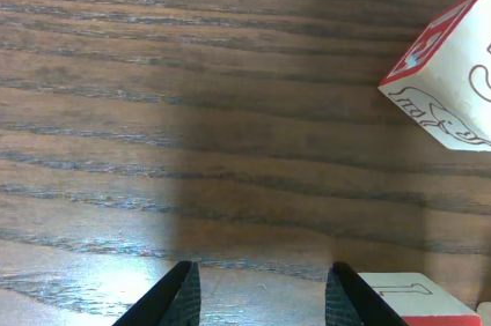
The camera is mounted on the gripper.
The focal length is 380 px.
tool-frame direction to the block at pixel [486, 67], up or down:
up
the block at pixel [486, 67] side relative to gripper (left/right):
right
